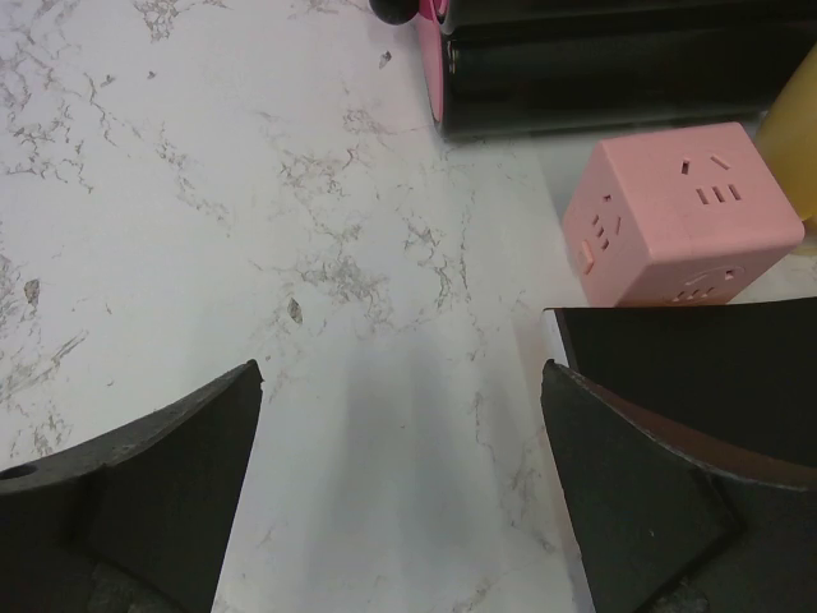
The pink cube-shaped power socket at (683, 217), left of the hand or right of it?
Right

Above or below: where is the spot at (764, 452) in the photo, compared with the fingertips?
Below

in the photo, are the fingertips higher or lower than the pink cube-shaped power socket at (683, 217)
Lower

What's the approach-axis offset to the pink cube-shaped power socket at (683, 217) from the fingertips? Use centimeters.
5.9 centimeters

